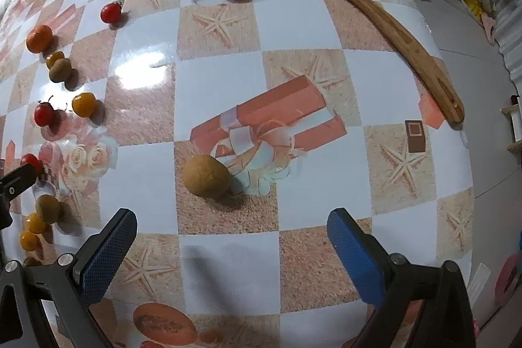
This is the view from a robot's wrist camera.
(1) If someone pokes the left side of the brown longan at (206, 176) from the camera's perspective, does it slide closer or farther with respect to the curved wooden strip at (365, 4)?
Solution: closer
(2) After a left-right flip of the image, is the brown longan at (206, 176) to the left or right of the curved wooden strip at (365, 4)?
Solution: right
